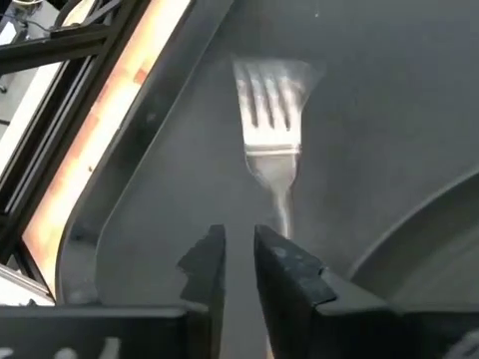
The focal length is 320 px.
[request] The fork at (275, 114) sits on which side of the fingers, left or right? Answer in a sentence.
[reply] I'd say right.
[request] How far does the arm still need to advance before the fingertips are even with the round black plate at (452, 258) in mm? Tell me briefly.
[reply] About 8 mm.
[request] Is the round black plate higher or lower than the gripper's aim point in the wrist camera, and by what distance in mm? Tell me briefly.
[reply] 14 mm down.
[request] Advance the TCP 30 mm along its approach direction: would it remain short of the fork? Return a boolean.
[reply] true
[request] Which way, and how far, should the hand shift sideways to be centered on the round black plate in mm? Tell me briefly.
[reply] 81 mm to the right, roughly.
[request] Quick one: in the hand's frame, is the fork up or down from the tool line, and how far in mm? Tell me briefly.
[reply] About 29 mm up.
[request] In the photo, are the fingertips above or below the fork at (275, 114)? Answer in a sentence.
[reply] In the photo, the fingertips are below the fork at (275, 114).
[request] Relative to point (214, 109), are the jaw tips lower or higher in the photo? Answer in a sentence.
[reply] The jaw tips are lower in the photo.
